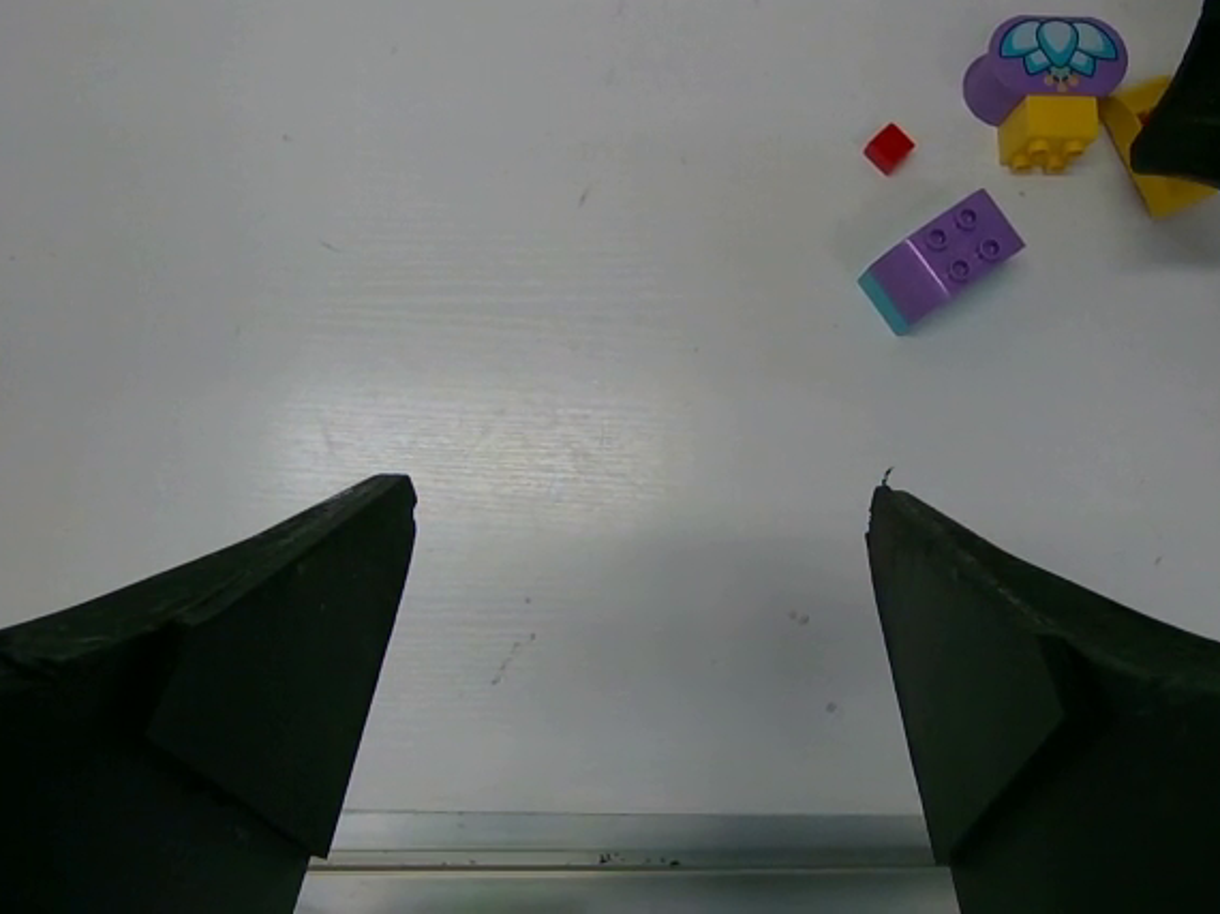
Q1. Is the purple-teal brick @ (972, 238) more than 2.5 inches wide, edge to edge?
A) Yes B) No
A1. B)

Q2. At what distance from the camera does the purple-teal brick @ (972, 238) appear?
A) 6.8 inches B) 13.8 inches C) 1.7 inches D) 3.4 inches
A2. B)

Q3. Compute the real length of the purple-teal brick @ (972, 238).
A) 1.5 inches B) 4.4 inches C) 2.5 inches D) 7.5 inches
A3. C)

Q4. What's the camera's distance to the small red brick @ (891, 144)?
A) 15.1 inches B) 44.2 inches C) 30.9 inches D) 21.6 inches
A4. A)

